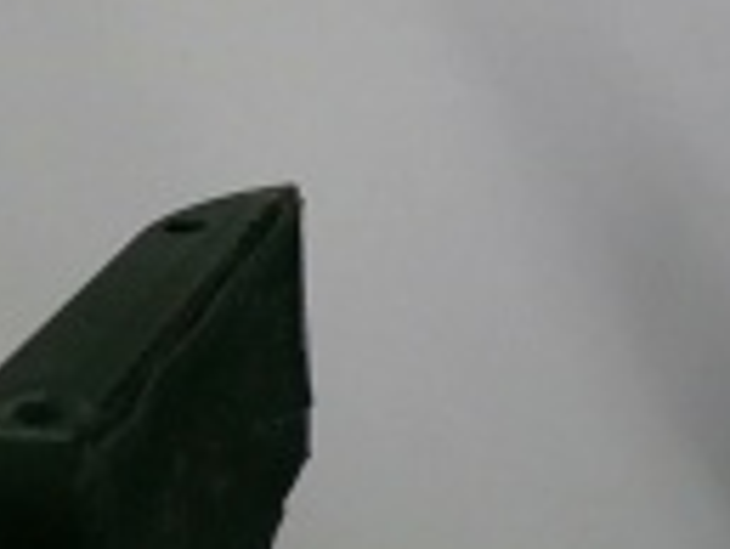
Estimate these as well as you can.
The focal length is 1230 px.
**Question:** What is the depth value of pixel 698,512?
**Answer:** 16.7 centimeters

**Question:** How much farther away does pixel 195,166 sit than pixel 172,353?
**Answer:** 11.8 centimeters

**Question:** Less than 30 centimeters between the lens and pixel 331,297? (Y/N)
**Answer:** Y

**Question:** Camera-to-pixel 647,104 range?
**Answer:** 17.6 centimeters

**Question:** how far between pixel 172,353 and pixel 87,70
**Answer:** 13.4 centimeters

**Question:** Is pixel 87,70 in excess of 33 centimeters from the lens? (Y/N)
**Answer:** N

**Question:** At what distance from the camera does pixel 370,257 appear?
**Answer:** 18.6 centimeters

